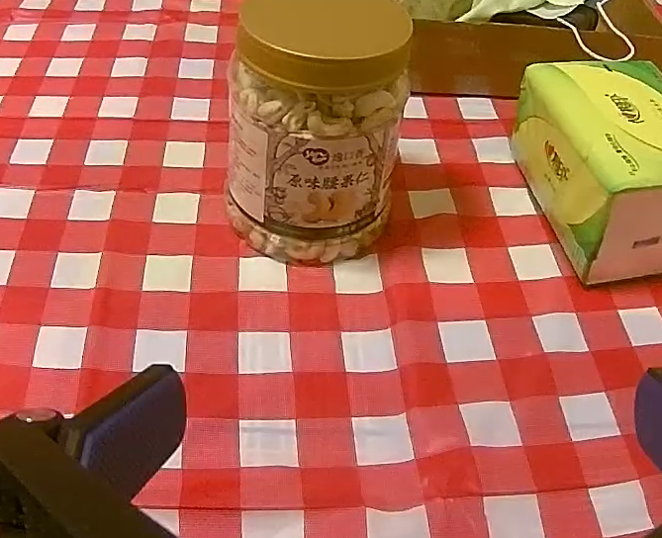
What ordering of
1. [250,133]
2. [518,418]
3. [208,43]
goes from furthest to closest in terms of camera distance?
[208,43] → [250,133] → [518,418]

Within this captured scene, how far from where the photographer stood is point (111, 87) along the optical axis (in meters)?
0.54

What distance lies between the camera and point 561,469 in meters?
0.34

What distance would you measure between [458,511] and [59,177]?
0.32 meters

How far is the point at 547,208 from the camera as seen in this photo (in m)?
0.45

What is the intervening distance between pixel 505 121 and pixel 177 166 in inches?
9.54

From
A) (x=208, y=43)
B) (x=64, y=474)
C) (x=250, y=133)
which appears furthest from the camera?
(x=208, y=43)

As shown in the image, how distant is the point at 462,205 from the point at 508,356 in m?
0.12

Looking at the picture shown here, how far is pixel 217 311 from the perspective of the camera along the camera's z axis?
0.40 meters

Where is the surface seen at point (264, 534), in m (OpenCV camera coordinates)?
(-0.031, 0.117, 0.310)

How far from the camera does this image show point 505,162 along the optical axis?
19.68 inches

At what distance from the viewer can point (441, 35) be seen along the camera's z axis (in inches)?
20.12

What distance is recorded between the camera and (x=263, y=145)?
0.38m

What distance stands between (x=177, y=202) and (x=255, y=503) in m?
0.21

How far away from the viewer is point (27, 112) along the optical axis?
508 millimetres

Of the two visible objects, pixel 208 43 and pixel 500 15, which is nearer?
pixel 500 15

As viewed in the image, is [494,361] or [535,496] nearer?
[535,496]

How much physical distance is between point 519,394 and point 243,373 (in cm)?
14.1

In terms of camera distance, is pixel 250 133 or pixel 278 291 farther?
pixel 278 291

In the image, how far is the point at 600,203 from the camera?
0.38 metres

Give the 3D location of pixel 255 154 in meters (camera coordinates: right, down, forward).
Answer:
(-0.040, -0.060, 0.388)

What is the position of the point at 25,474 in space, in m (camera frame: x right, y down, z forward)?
(-0.036, 0.025, 0.080)

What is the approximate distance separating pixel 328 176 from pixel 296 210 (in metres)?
0.03
